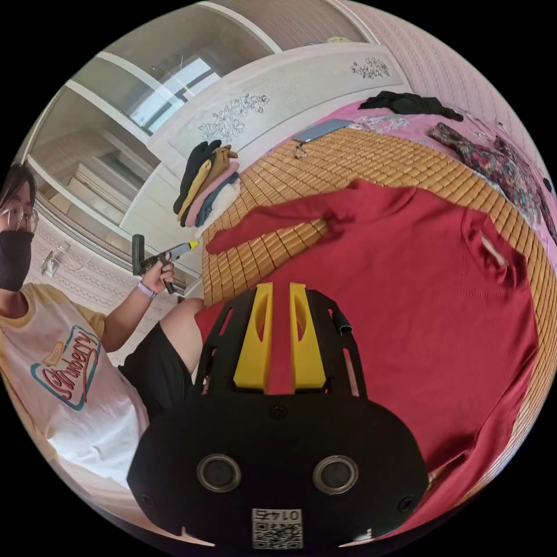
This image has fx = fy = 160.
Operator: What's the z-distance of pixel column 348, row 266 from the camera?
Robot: 0.247 meters
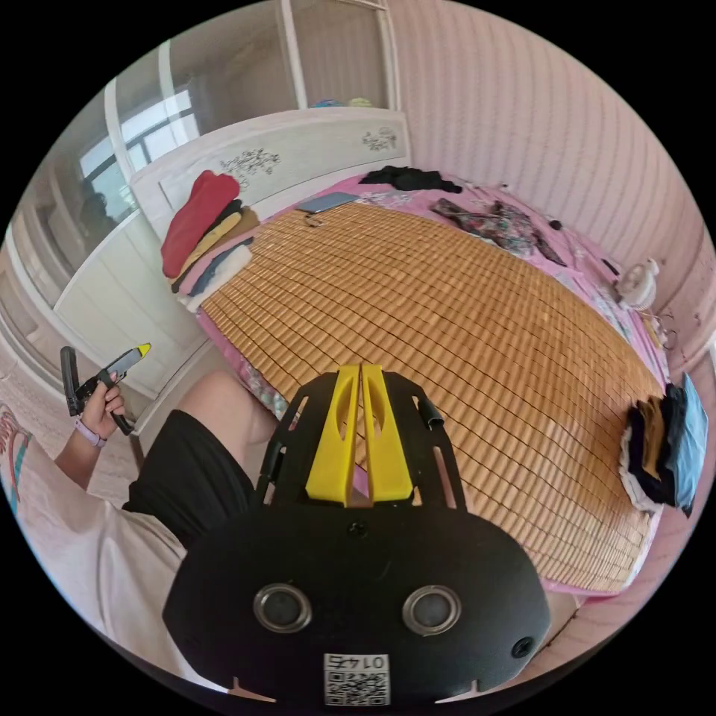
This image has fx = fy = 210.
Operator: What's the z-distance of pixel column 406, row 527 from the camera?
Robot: 0.044 meters
